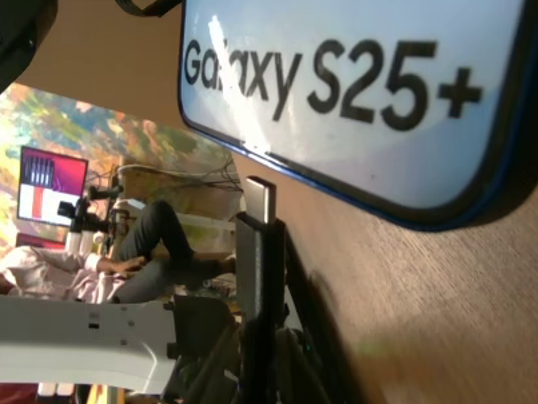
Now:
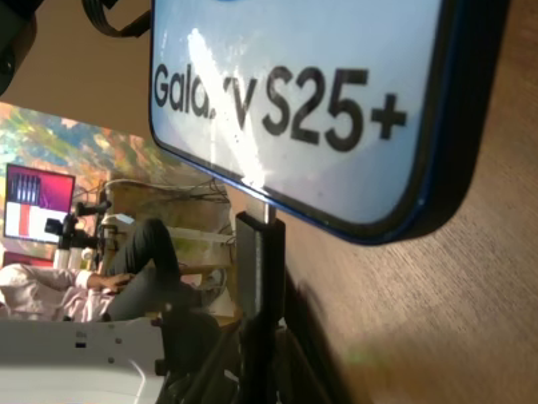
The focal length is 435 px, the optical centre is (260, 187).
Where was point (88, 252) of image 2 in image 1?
[100, 235]
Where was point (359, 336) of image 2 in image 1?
[371, 327]
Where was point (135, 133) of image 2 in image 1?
[149, 117]
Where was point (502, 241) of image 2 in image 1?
[523, 235]
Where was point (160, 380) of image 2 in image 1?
[172, 363]
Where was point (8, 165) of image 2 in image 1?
[23, 147]
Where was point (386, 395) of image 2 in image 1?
[396, 386]
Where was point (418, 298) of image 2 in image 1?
[433, 291]
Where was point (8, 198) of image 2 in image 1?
[22, 180]
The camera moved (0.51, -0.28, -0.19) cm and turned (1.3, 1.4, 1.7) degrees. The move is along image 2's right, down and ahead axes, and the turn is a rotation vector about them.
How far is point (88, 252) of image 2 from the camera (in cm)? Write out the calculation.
Same point in image 1: (100, 235)
Lens distortion: small
Corrected for the turn = (100, 235) rotated by (-1.3, -1.4, -1.7) degrees = (89, 250)
Parallax in y = 250 − 252 = -2 px, too small to triangulate
Estimated depth ≈ 208.3 cm
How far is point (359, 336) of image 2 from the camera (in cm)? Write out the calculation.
Same point in image 1: (371, 327)
Lens distortion: small
Corrected for the turn = (371, 327) rotated by (-1.3, -1.4, -1.7) degrees = (365, 334)
Parallax in x = 365 − 359 = 6 px, too small to triangulate
Estimated depth ≈ 39.4 cm
